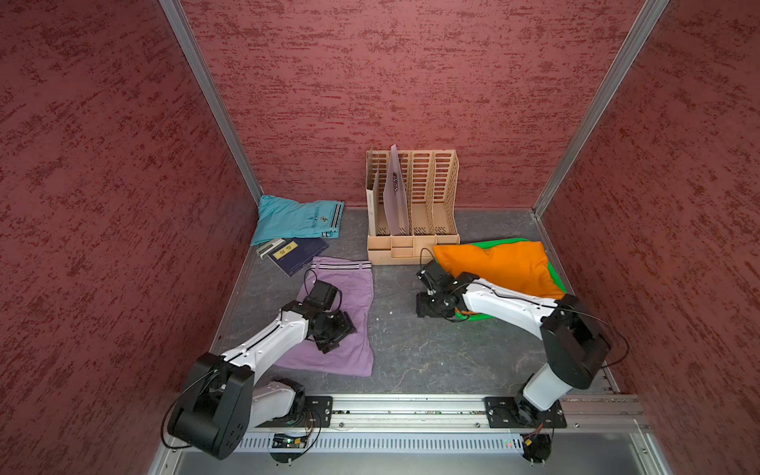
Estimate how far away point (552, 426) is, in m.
0.731
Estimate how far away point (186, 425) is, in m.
0.413
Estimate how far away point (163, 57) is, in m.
0.708
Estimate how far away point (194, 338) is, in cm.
83.0
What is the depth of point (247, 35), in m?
0.767
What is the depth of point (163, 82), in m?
0.704
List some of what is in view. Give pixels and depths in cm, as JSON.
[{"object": "folded teal shirt", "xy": [278, 218], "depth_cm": 115.5}, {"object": "lilac paper folder", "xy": [396, 218], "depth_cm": 119.1}, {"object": "cardboard sheet in organizer", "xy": [372, 196], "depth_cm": 87.3}]
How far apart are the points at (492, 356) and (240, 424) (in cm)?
69.0
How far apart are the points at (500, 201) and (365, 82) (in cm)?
74.1
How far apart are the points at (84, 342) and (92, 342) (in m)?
0.016
